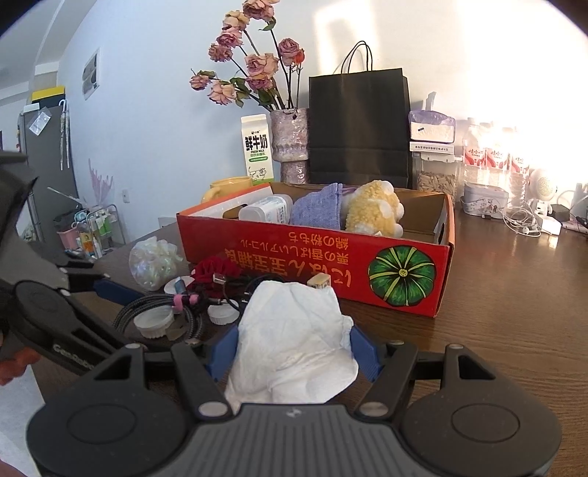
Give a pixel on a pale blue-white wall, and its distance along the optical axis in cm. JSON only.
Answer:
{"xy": [154, 110], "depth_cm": 105.4}

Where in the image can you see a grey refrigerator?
[44, 157]

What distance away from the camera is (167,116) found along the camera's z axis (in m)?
1.03

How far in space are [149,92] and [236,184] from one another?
105.0 cm

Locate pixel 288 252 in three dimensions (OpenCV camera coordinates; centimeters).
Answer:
(-0.6, -1.3, 27.1)

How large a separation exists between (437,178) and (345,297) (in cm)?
44.8

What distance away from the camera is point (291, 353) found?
133 millimetres

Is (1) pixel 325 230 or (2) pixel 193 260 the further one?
(2) pixel 193 260

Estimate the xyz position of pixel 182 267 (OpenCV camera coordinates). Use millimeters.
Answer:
(-158, 3, 362)

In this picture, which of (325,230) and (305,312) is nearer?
(305,312)

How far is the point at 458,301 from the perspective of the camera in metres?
0.24

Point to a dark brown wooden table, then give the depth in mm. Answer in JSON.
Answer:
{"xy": [515, 294], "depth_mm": 237}

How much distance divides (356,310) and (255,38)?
3.108 feet

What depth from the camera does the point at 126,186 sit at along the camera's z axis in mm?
1422

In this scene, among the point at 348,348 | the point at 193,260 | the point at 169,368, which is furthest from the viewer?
the point at 193,260

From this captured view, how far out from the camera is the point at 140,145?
3.959 ft

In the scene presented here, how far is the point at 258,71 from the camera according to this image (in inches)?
21.24

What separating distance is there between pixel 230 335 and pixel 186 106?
3.838 feet

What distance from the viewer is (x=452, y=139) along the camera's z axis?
0.47m

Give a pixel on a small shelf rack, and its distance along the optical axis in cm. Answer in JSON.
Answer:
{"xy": [92, 231], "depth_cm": 143.5}

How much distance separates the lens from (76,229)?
1.58 m
